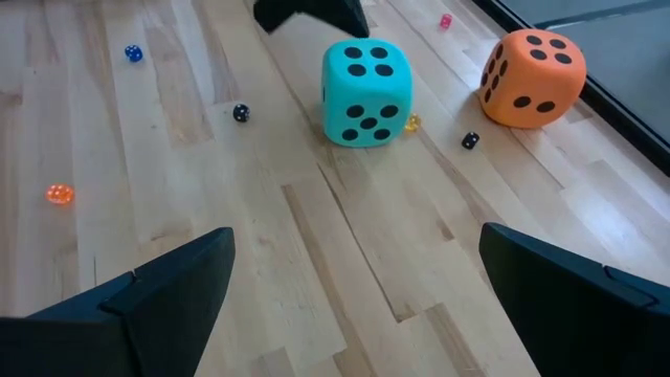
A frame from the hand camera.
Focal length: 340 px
I'm about to grab the orange die at pixel x=534, y=78. How wide is it? Maybe 10.0 cm.
What's the depth to the orange die at pixel x=534, y=78? It's 34.0 cm away.
Looking at the picture, what's the actual width of the turquoise die at pixel x=366, y=64? roughly 8.1 cm
Can you measure the turquoise die at pixel x=366, y=64 to the orange die at pixel x=534, y=78? Just about 17.2 cm.
Depth reading at the turquoise die at pixel x=366, y=64? Approximately 31.7 cm.
